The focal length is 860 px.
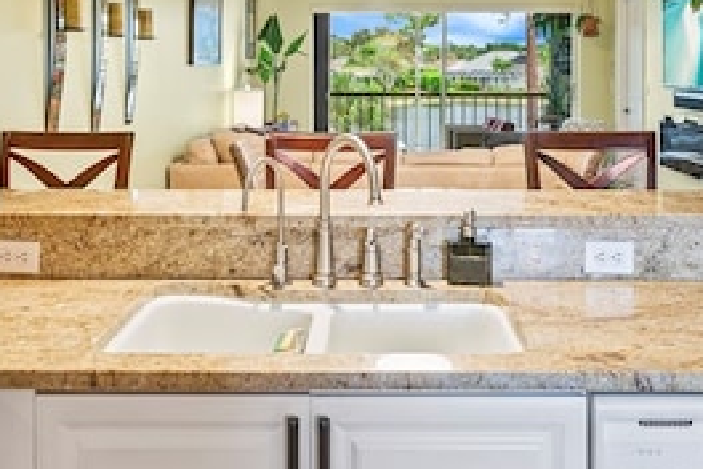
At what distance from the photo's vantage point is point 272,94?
9.18m

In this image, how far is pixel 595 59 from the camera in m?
8.92

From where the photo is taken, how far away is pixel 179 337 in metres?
1.98

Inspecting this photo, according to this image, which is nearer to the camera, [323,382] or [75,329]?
[323,382]

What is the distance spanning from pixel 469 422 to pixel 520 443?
0.09 m

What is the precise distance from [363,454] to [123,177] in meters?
2.04

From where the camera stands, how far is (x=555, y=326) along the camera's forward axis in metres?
1.61

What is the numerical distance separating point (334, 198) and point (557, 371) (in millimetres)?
992

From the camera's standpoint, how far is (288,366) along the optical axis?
147 cm

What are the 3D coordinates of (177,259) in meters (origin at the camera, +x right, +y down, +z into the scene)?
(-0.38, 0.05, 2.08)

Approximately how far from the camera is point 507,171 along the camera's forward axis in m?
4.22

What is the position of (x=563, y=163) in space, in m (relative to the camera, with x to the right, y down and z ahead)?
(0.72, -0.24, 2.85)

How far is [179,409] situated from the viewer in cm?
149

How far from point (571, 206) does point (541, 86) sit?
7761mm

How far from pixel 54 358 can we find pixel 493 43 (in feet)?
27.5

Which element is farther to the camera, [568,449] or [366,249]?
[366,249]

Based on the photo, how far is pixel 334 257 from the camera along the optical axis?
1994 mm

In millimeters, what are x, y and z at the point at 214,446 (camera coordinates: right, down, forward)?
(-201, 324, 1492)

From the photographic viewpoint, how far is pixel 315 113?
9.56 meters

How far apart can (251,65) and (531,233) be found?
6.87m

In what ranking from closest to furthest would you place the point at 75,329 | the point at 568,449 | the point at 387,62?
1. the point at 568,449
2. the point at 75,329
3. the point at 387,62

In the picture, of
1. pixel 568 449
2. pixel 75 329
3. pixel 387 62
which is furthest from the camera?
pixel 387 62

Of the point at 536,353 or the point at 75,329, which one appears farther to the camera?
the point at 75,329
